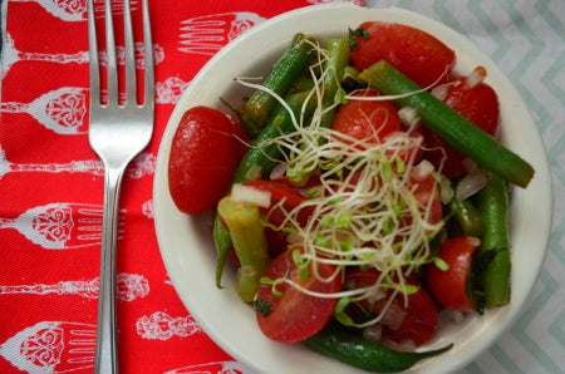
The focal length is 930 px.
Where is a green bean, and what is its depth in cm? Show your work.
Location: (261, 163)
Opposite edges: (216, 284), (296, 93)
Size in the image = √((296 - 216)² + (284 - 93)²) = 207 px
Physical size ≈ 6.8 cm
Depth = focal length × physical size / size in the image = 930 × 6.8 / 207 = 30.6 cm
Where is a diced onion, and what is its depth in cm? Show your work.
Location: (250, 196)
Opposite edges: (231, 190), (270, 201)
Size in the image = √((270 - 231)² + (201 - 190)²) = 41 px
Physical size ≈ 1.2 cm
Depth = focal length × physical size / size in the image = 930 × 1.2 / 41 = 27.2 cm
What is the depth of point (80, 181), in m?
0.36
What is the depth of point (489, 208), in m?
0.29
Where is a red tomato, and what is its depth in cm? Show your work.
Location: (473, 112)
Opposite edges: (442, 172), (485, 73)
Size in the image = √((485 - 442)² + (172 - 73)²) = 108 px
Physical size ≈ 3.4 cm
Depth = focal length × physical size / size in the image = 930 × 3.4 / 108 = 29.3 cm
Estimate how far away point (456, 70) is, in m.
0.31
